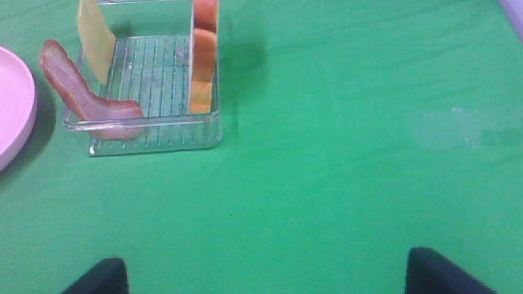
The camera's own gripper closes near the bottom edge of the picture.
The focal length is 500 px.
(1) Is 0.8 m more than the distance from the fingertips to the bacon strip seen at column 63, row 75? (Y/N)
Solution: Y
